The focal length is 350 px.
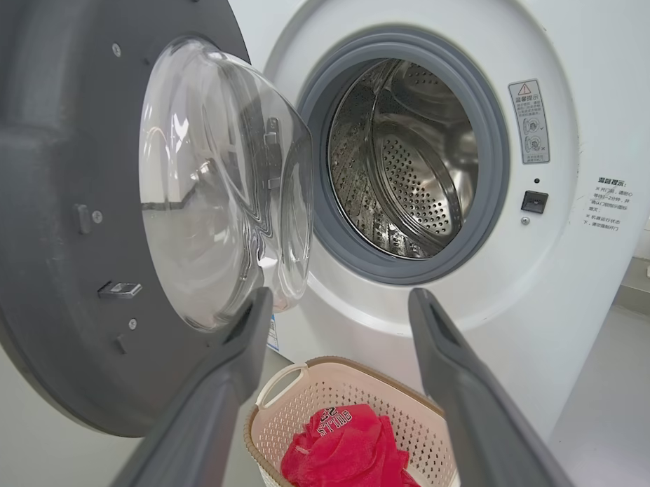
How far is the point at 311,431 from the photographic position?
1.722ft

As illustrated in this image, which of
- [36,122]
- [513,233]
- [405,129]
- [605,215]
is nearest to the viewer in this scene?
[36,122]

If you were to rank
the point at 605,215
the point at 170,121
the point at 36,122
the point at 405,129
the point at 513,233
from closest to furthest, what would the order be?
the point at 36,122 → the point at 170,121 → the point at 605,215 → the point at 513,233 → the point at 405,129

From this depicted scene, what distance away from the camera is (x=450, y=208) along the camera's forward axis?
0.749 meters

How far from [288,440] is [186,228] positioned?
44.3 cm

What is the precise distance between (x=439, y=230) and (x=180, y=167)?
0.646m

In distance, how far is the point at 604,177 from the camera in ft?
0.961

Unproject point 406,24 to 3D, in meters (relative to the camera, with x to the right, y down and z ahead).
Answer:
(0.088, -0.240, 0.367)

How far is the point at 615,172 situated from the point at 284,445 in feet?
1.834

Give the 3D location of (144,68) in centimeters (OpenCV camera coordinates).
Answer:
(-11.3, -11.0, 21.0)

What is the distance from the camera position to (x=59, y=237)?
0.164 metres

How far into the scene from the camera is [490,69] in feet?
1.097

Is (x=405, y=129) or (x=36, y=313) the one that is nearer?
(x=36, y=313)

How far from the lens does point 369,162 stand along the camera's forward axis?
0.761 metres

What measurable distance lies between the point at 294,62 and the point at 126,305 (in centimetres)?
41.0

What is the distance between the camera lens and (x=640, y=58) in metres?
0.253

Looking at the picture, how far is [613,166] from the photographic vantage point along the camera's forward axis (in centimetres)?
28.6

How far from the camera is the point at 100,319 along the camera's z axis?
190 mm

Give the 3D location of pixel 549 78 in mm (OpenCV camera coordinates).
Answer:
(203, -150, 302)

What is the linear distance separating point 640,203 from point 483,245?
0.153 metres

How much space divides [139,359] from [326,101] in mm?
415

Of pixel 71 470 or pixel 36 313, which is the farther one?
pixel 71 470

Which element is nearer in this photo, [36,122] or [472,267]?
[36,122]
